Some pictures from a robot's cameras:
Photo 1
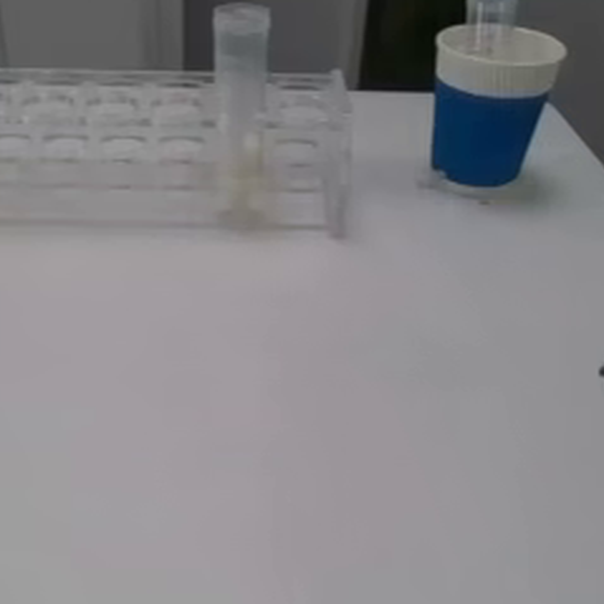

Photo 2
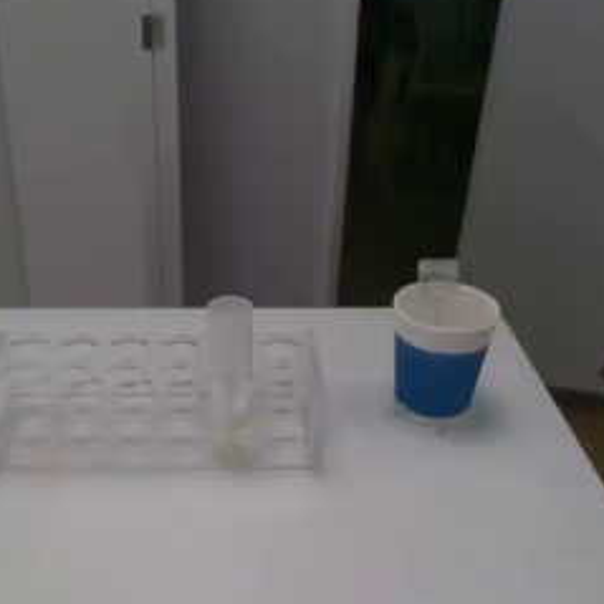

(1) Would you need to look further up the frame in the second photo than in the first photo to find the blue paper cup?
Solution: no
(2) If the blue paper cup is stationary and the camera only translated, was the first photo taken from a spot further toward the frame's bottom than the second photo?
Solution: yes
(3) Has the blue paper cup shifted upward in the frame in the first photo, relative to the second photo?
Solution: yes
